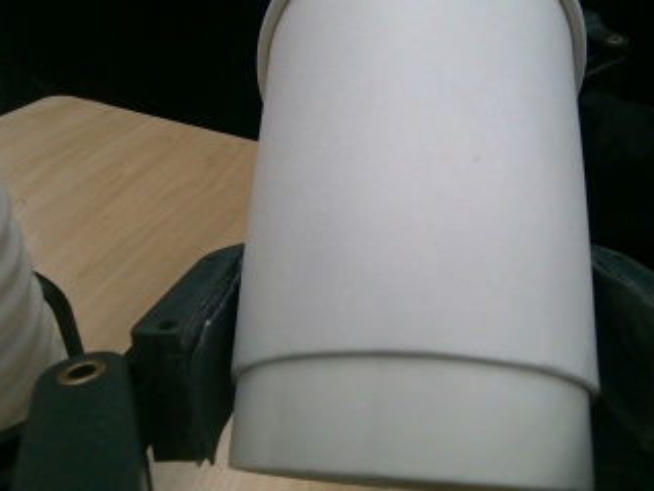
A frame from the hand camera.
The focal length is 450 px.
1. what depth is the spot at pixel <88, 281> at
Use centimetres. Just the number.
35.5
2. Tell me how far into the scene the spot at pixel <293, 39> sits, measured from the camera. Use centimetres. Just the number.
7.7
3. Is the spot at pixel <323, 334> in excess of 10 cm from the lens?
no
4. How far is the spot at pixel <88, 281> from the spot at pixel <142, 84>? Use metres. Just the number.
1.108
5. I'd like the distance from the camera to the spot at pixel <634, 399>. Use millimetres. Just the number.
68
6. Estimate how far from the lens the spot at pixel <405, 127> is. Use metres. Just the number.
0.061
